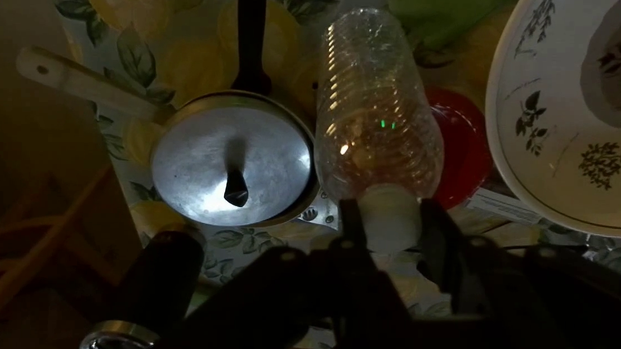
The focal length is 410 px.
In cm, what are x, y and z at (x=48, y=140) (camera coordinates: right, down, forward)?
(-87.7, -11.4, 139.2)

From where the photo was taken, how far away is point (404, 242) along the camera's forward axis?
161 mm

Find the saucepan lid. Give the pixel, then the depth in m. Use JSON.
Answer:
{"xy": [270, 167], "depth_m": 0.390}

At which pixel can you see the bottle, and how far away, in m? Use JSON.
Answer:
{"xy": [376, 100], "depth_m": 0.194}

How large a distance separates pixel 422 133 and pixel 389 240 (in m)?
0.055

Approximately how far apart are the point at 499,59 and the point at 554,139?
5.54 inches

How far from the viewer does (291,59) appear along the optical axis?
39.0cm

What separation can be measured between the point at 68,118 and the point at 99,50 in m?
1.081

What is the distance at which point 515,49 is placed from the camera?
32.4cm

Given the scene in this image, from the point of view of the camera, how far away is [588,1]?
32.4 centimetres

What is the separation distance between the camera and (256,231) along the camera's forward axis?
52.9 centimetres

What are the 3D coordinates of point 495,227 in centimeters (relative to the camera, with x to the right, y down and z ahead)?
(22.2, 6.4, 48.8)

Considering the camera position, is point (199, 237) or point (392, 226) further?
point (199, 237)

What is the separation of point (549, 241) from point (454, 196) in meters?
0.179

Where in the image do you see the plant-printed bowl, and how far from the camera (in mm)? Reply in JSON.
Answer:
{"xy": [560, 103], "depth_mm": 376}

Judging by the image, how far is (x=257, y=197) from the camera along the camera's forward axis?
41.1 cm

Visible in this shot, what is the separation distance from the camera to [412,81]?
8.26 inches

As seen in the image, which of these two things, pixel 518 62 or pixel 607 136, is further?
pixel 607 136

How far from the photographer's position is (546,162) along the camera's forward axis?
1.288 feet

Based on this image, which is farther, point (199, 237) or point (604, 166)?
point (199, 237)
